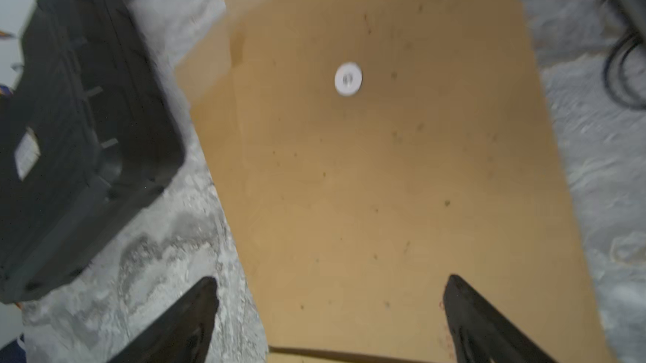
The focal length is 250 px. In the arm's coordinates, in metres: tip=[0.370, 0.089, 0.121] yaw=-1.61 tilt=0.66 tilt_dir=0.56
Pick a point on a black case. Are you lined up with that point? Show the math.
Black case: pixel (87, 101)
Going straight down, the gripper lands at: (390, 227)
Error right in the picture: about -0.296 m
Error up in the picture: about 0.105 m
Picture right, in the arm's axes = (cos(yaw), sin(yaw)) = (cos(-1.61), sin(-1.61)) = (-0.039, -0.999)
Picture up, in the arm's axes = (-sin(yaw), cos(yaw)) = (0.999, -0.039)
Move = error right * picture right + error up * picture up = -0.296 * (-0.039, -0.999) + 0.105 * (0.999, -0.039) = (0.116, 0.292) m
Target = tip + move = (0.370, 0.089) + (0.116, 0.292) = (0.486, 0.381) m
Distance to move = sqrt(0.116^2 + 0.292^2) = 0.314 m
Lined up (within 0.02 m)? 0.314 >= 0.02, so no
